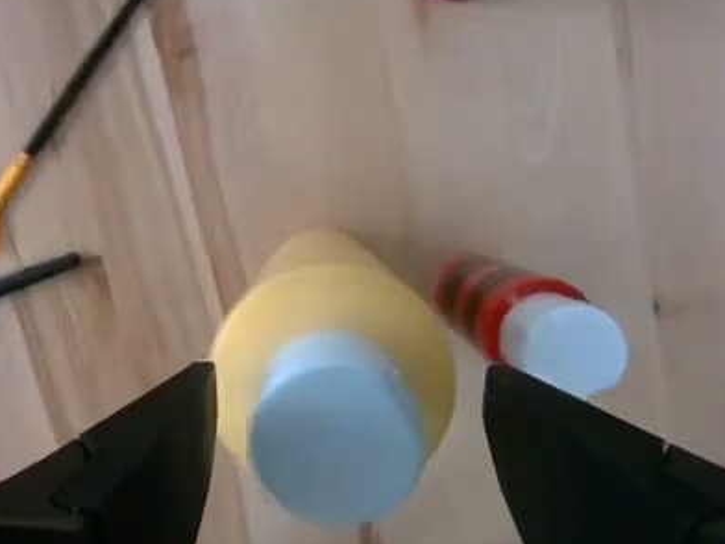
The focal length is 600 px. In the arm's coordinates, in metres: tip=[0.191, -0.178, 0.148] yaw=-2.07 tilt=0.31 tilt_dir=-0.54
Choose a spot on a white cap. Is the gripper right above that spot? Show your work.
White cap: pixel (335, 430)
Going straight down, the gripper lands at: (350, 403)
Error right in the picture ≈ -0.004 m
Error up in the picture ≈ -0.001 m
Picture right, in the arm's axes = (cos(yaw), sin(yaw)) = (cos(-2.07), sin(-2.07)) = (-0.479, -0.878)
Picture up, in the arm's axes = (-sin(yaw), cos(yaw)) = (0.878, -0.479)
Move = error right × picture right + error up × picture up = -0.004 × (-0.479, -0.878) + (-0.001) × (0.878, -0.479) = (0.001, 0.004) m
New position = tip + move = (0.191, -0.178) + (0.001, 0.004) = (0.192, -0.174) m
Length of the move = √(0.001² + 0.004²) = 0.004 m
Lined up (within 0.02 m)? 0.004 < 0.02, so yes
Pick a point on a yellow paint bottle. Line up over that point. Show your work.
Yellow paint bottle: pixel (328, 330)
Going straight down, the gripper lands at: (350, 403)
Error right in the picture ≈ -0.004 m
Error up in the picture ≈ 0.013 m
Picture right, in the arm's axes = (cos(yaw), sin(yaw)) = (cos(-2.07), sin(-2.07)) = (-0.479, -0.878)
Picture up, in the arm's axes = (-sin(yaw), cos(yaw)) = (0.878, -0.479)
Move = error right × picture right + error up × picture up = -0.004 × (-0.479, -0.878) + 0.013 × (0.878, -0.479) = (0.013, -0.003) m
New position = tip + move = (0.191, -0.178) + (0.013, -0.003) = (0.204, -0.181) m
Length of the move = √(0.013² + (-0.003)²) = 0.013 m
Lined up before the move (within 0.02 m)? 0.013 < 0.02, so yes
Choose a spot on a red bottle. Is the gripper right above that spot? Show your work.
Red bottle: pixel (524, 321)
Going straight down, the gripper lands at: (350, 403)
Error right in the picture ≈ 0.052 m
Error up in the picture ≈ 0.010 m
Picture right, in the arm's axes = (cos(yaw), sin(yaw)) = (cos(-2.07), sin(-2.07)) = (-0.479, -0.878)
Picture up, in the arm's axes = (-sin(yaw), cos(yaw)) = (0.878, -0.479)
Move = error right × picture right + error up × picture up = 0.052 × (-0.479, -0.878) + 0.010 × (0.878, -0.479) = (-0.016, -0.050) m
New position = tip + move = (0.191, -0.178) + (-0.016, -0.050) = (0.175, -0.228) m
Length of the move = √((-0.016)² + (-0.050)²) = 0.052 m
Lined up (within 0.02 m)? 0.052 ≥ 0.02, so no
